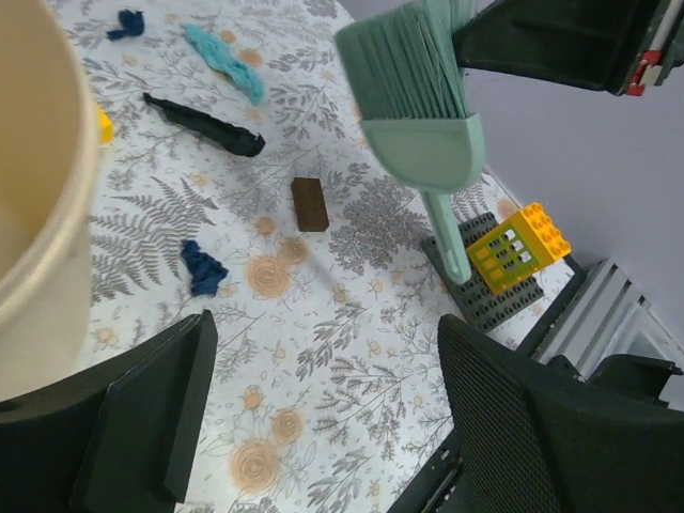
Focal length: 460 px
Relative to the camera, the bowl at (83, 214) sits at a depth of 171 millimetres.
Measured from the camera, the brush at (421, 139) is 271 millimetres away.
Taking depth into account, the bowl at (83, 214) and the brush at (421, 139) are 184 millimetres apart.
